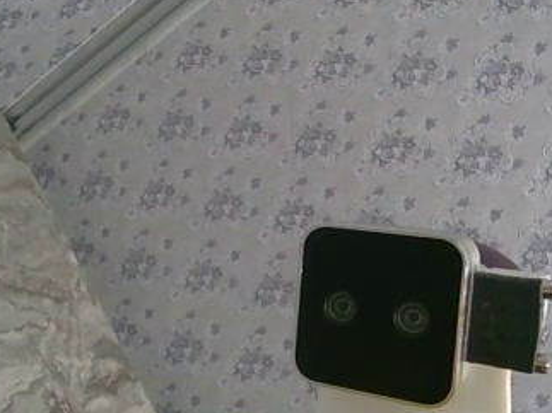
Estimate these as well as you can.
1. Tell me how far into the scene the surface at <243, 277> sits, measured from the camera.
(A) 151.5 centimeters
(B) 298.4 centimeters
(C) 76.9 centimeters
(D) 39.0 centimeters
C
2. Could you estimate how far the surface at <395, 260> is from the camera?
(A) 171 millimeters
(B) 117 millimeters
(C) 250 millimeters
A
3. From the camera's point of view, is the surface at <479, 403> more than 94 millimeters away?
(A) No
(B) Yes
B
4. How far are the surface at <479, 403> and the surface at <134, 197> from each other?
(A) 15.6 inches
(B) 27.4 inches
B
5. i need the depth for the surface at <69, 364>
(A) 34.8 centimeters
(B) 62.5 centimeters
B
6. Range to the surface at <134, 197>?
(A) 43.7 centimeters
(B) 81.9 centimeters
B
